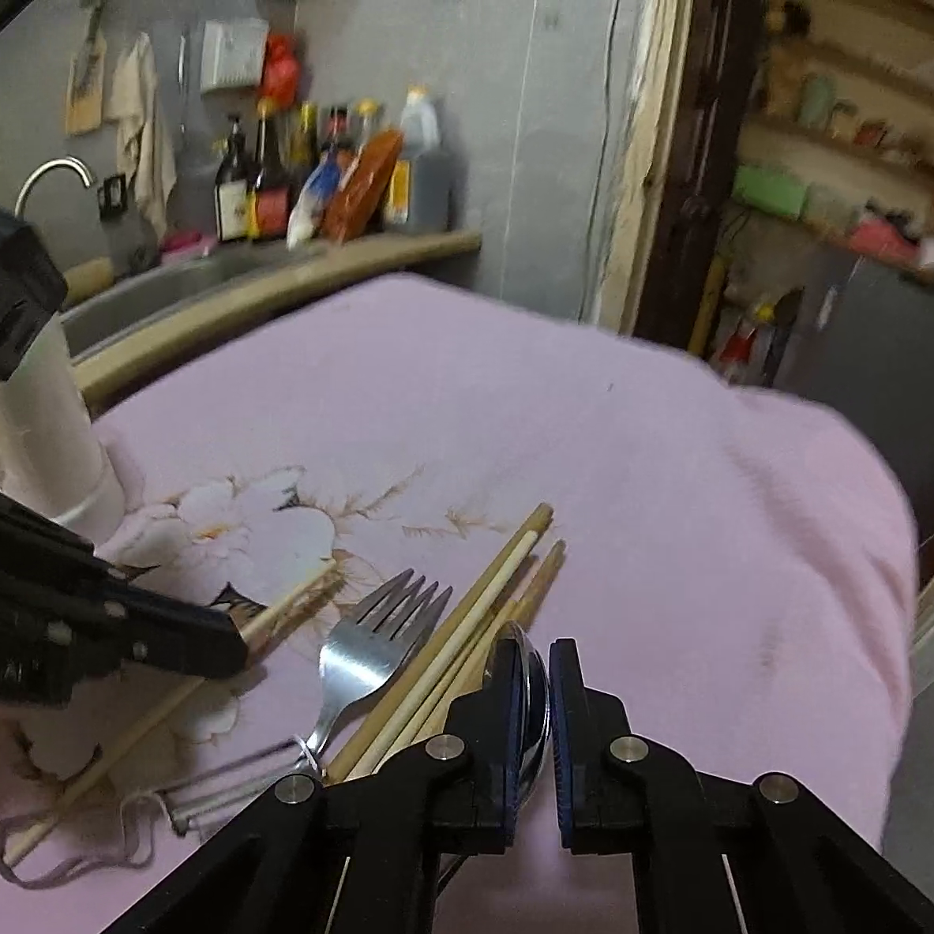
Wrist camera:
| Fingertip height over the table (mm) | 25 |
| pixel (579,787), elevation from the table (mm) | 61 |
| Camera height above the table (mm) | 142 |
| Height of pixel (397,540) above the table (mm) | 0 |
